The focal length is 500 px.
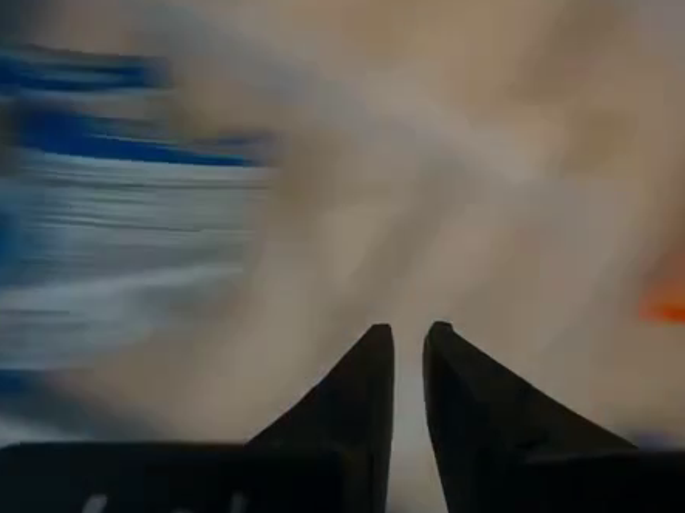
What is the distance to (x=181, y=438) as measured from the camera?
331 millimetres

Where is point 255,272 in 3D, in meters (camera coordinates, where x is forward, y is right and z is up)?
(0.312, -0.053, -0.010)

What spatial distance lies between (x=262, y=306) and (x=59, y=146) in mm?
144

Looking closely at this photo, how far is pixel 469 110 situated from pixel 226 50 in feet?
0.479

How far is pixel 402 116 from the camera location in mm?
302

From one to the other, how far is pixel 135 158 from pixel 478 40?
213 mm

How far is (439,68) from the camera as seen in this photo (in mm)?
299

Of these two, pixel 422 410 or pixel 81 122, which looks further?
pixel 422 410

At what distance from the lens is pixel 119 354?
1.032ft

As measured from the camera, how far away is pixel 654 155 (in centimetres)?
32.6

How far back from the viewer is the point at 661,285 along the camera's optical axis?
0.343 metres

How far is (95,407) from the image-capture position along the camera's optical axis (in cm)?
32.0

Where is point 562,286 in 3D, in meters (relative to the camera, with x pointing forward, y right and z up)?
(0.339, 0.153, -0.021)

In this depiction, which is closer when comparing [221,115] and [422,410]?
[221,115]

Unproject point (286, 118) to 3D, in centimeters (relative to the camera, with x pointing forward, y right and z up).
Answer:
(29.3, -3.2, 8.0)

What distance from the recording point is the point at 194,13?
272mm

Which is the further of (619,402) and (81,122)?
(619,402)

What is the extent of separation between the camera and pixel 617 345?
35.6 centimetres

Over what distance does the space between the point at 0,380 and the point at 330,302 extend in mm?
204

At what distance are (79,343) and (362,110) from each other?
222 millimetres

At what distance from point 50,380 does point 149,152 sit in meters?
0.154
